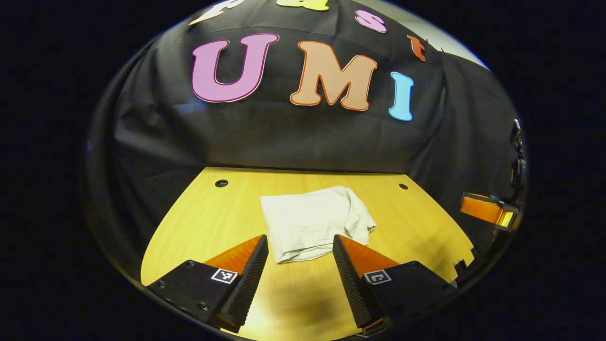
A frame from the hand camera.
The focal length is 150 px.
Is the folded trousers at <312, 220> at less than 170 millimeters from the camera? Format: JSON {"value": false}
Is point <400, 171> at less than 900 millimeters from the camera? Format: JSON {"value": true}
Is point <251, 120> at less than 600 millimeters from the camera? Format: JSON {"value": true}
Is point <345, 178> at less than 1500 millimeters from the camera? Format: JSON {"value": true}
